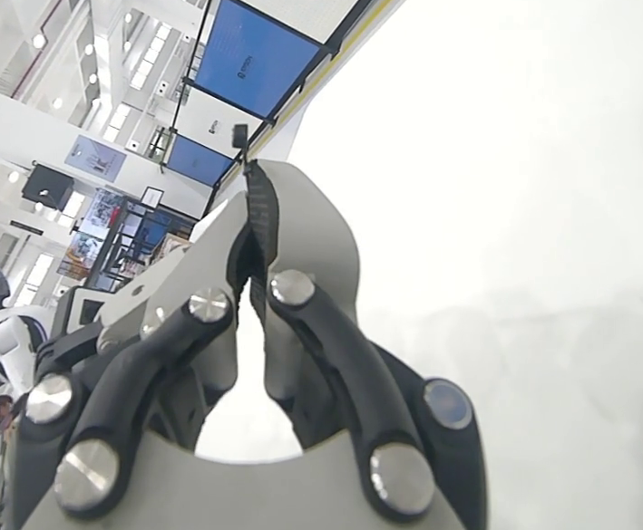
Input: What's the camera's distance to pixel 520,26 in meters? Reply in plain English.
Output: 0.27 m.
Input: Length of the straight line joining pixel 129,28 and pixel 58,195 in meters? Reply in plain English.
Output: Estimated: 3.27 m.
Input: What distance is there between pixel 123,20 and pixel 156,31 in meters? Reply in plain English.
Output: It comes to 0.52 m.
